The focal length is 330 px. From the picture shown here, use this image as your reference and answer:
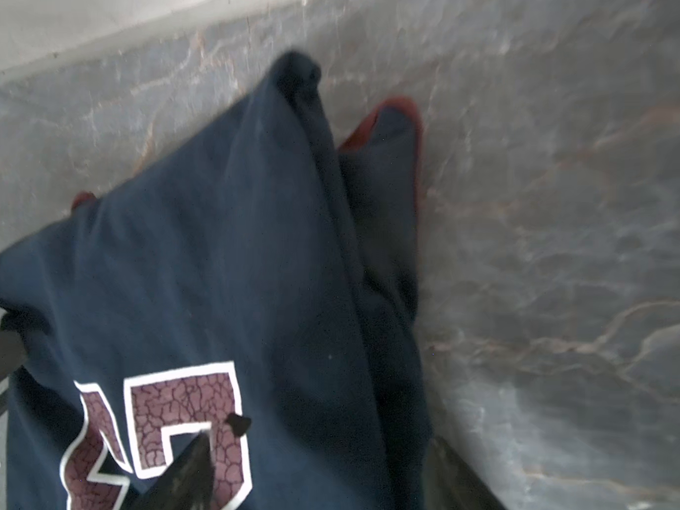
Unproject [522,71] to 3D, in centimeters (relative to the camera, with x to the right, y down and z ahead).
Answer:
(6.2, -5.9, 11.8)

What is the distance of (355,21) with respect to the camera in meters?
0.15

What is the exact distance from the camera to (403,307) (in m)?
0.12

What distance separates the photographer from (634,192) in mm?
103

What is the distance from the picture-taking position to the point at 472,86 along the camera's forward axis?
12.4 centimetres

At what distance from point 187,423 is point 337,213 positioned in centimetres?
9.7

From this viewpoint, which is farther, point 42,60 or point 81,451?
point 42,60

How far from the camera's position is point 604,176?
0.11 m

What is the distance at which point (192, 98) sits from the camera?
190 millimetres

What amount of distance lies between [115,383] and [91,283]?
0.04m

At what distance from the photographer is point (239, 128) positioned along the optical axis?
11.9 cm

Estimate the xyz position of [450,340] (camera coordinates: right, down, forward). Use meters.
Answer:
(0.039, 0.029, 0.121)

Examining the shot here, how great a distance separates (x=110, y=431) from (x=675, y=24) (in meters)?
0.24

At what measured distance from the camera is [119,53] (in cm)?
22.7

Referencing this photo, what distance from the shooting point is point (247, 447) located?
4.45 inches

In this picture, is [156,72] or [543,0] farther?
[156,72]

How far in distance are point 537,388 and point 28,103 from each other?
422mm

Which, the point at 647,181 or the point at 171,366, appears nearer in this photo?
the point at 647,181

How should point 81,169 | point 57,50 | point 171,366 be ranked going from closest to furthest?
point 171,366 → point 81,169 → point 57,50

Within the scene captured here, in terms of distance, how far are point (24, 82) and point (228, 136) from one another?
324mm

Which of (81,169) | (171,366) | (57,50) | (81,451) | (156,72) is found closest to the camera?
(171,366)

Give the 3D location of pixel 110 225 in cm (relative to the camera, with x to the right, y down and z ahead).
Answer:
(-9.9, -1.2, 13.8)

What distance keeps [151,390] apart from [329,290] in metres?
0.09
